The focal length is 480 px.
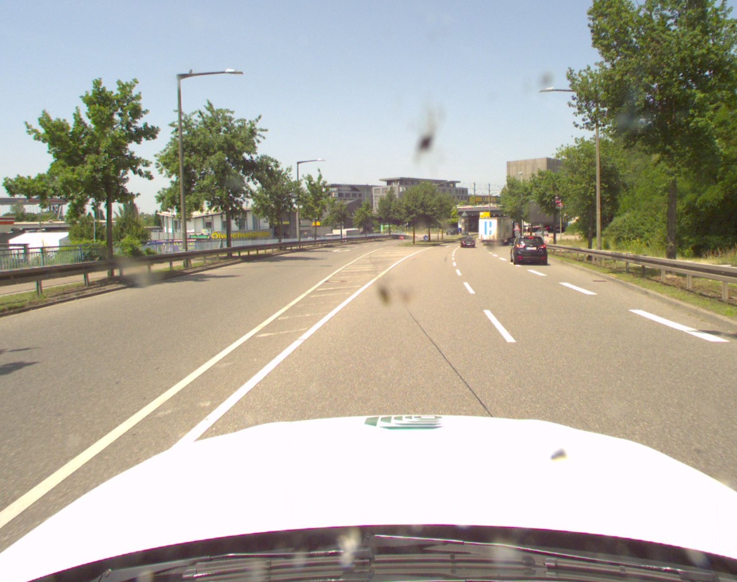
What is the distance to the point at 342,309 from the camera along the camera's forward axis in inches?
405

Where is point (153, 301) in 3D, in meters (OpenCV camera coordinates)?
(-5.27, 0.20, 12.19)

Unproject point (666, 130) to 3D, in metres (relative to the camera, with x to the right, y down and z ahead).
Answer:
(9.04, -4.76, 13.47)

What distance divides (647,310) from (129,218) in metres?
59.6

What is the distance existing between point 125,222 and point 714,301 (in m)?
59.9

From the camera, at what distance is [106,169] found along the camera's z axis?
1503 cm

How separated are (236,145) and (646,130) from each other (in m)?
21.2

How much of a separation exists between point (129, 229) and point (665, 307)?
58.2 m

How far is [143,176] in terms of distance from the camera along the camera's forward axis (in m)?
17.4

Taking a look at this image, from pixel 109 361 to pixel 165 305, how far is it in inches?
205

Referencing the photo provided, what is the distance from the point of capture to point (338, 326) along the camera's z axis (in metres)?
8.40

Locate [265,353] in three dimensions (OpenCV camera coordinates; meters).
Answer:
(-1.35, 0.79, 6.59)

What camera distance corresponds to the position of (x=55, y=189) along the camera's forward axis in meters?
14.0

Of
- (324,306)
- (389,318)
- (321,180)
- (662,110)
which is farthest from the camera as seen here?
(321,180)

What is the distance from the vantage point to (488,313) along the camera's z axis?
946 cm

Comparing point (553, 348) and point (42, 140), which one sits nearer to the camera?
point (553, 348)

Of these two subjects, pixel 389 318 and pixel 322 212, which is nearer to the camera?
pixel 389 318

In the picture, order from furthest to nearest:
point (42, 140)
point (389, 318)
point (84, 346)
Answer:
point (42, 140) → point (389, 318) → point (84, 346)

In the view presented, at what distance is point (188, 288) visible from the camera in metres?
14.6

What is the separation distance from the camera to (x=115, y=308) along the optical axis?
1087 cm

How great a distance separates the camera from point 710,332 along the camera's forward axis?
7258 mm

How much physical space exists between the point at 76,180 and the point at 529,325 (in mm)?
13063

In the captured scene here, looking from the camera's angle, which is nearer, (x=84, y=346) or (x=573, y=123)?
(x=84, y=346)
